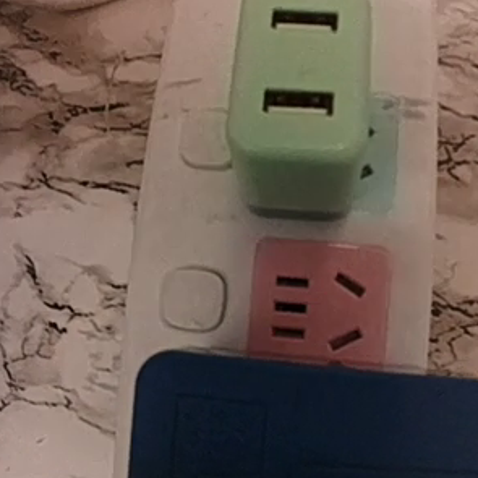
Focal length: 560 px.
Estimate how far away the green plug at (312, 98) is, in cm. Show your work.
Physical size ≈ 2.5 cm
Endpoints: (230, 93), (370, 103)
Size in pixels = √((370 - 230)² + (103 - 93)²) = 140 px
Depth = focal length × physical size / size in pixels = 560 × 2.5 / 140 = 10.0 cm
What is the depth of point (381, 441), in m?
0.077
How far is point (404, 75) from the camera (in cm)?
14.3
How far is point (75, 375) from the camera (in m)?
0.166
